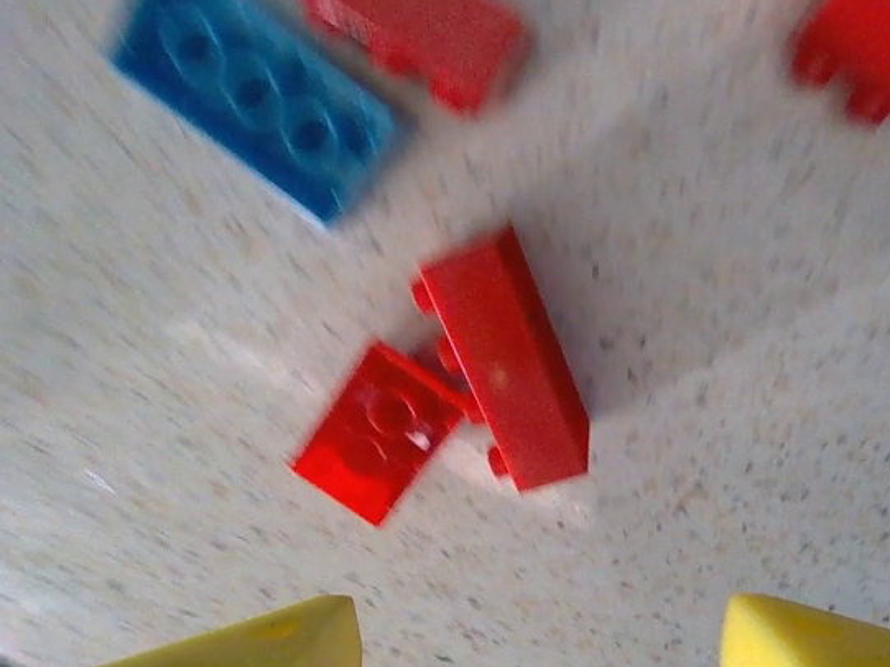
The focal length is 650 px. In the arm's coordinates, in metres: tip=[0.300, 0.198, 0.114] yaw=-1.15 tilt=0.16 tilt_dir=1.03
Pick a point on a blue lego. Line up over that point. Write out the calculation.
Blue lego: pixel (255, 93)
Spot straight below the gripper: (563, 435)
Error right in the image ≈ -0.072 m
Error up in the image ≈ 0.081 m
Image right, in the arm's axes = (cos(yaw), sin(yaw)) = (cos(-1.15), sin(-1.15)) = (0.408, -0.913)
Image up, in the arm's axes = (-sin(yaw), cos(yaw)) = (0.913, 0.408)
Move = error right * image right + error up * image up = -0.072 * (0.408, -0.913) + 0.081 * (0.913, 0.408) = (0.045, 0.099) m
Target = tip + move = (0.300, 0.198) + (0.045, 0.099) = (0.345, 0.297) m
Distance to move = sqrt(0.045^2 + 0.099^2) = 0.109 m
Lined up before moving (within 0.02 m)? 0.109 >= 0.02, so no
